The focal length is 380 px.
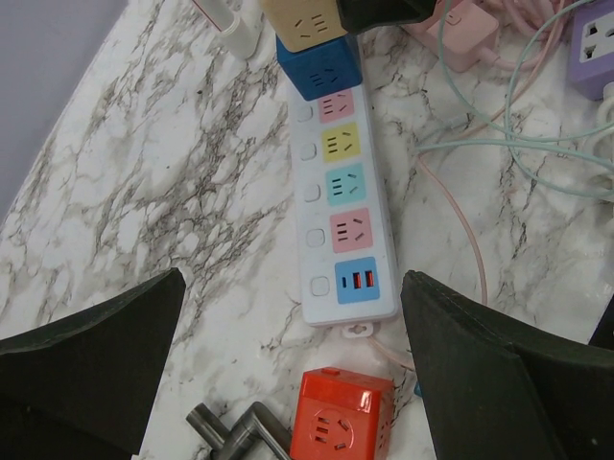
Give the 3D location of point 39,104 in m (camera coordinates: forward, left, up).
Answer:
(0.562, 0.408, 0.196)

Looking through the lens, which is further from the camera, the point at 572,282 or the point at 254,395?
the point at 254,395

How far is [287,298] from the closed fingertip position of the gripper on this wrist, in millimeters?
212

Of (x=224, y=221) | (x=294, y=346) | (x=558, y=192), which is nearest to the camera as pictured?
(x=558, y=192)

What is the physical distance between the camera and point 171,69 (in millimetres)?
502

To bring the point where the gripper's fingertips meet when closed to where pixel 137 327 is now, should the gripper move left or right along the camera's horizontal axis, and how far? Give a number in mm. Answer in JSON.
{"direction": "left", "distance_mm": 44}

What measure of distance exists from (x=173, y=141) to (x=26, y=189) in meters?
0.284

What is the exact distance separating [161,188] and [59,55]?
1.003ft

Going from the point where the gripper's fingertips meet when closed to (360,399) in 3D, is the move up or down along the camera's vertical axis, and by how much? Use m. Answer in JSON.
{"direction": "down", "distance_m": 0.092}

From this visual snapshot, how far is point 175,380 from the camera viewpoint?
38.3cm

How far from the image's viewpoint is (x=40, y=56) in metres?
0.539

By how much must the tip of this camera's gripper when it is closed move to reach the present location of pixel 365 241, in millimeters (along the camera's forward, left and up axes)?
(154, -51, 14)

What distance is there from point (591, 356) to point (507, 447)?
0.083 ft

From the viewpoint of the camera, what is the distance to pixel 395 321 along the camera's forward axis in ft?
1.029

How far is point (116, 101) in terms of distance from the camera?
0.532m

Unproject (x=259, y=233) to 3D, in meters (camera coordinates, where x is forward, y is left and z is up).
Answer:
(0.386, 0.051, 0.001)

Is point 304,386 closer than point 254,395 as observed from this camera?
Yes

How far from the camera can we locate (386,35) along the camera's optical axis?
0.384 meters

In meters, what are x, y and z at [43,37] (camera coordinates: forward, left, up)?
(0.533, 0.381, 0.282)

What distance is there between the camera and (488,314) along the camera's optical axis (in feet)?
0.320

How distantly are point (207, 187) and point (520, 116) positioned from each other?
1.045 ft

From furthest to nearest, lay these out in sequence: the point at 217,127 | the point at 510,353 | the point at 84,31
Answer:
1. the point at 84,31
2. the point at 217,127
3. the point at 510,353

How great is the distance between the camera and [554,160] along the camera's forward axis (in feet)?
0.974

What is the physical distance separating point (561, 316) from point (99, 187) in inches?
21.02

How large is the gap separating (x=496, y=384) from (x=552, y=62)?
340 millimetres

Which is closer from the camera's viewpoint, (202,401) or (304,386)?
(304,386)

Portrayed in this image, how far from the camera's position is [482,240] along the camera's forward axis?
0.995ft
